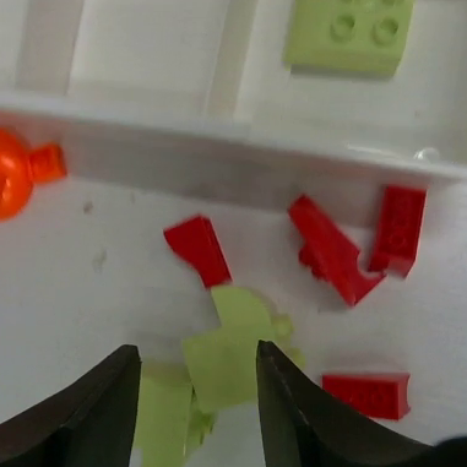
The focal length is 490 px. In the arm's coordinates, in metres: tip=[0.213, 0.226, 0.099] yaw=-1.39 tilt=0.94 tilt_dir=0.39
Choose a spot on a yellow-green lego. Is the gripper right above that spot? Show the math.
Yellow-green lego: at (354, 32)
Going straight down, the gripper lands at: (233, 342)
Gap right in the image ≈ 0.049 m
Gap up in the image ≈ 0.119 m
Image right, in the arm's axes = (cos(yaw), sin(yaw)) = (cos(-1.39), sin(-1.39)) = (0.180, -0.984)
Image up, in the arm's axes = (-sin(yaw), cos(yaw)) = (0.984, 0.180)
Move = gap right * image right + gap up * image up = 0.049 * (0.180, -0.984) + 0.119 * (0.984, 0.180) = (0.126, -0.027) m
Target = tip + move = (0.213, 0.226) + (0.126, -0.027) = (0.339, 0.199) m
Length of the move = sqrt(0.126^2 + (-0.027)^2) = 0.129 m
Lined up (within 0.02 m)? 0.129 >= 0.02, so no
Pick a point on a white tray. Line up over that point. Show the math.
White tray: at (180, 63)
Going straight down, the gripper lands at: (233, 342)
Gap right in the image ≈ -0.028 m
Gap up in the image ≈ 0.127 m
Image right, in the arm's axes = (cos(yaw), sin(yaw)) = (cos(-1.39), sin(-1.39)) = (0.180, -0.984)
Image up, in the arm's axes = (-sin(yaw), cos(yaw)) = (0.984, 0.180)
Move = gap right * image right + gap up * image up = -0.028 * (0.180, -0.984) + 0.127 * (0.984, 0.180) = (0.120, 0.050) m
Target = tip + move = (0.213, 0.226) + (0.120, 0.050) = (0.333, 0.276) m
Length of the move = sqrt(0.120^2 + 0.050^2) = 0.130 m
Lined up before moving (within 0.02 m)? 0.130 >= 0.02, so no
